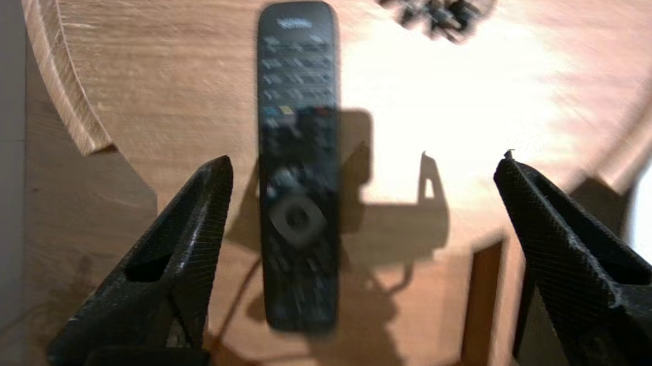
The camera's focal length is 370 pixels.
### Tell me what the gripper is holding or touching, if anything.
Nothing; the fingers are open.

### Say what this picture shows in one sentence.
An open gripper is positioned above a black remote control lying on a wood-grain surface.

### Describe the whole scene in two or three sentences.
A black remote control lies lengthwise on a light brown wood-grain surface, with shadows falling across it and the surface around it. Two dark, textured gripper fingers reach in from the lower left and right. Part of a dark object is visible at the top edge, and curved wooden edges appear at the sides.

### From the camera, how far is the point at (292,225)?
About 0.220 meters

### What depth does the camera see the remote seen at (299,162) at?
About 0.213 meters

